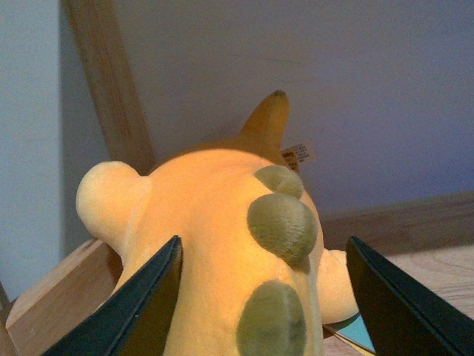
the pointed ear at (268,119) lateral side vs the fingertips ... Right
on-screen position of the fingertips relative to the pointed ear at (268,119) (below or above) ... Below
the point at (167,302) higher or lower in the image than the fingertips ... Lower
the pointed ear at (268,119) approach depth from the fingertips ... 8.5 inches
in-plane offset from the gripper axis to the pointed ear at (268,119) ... 0.9 inches right, 1.1 inches down
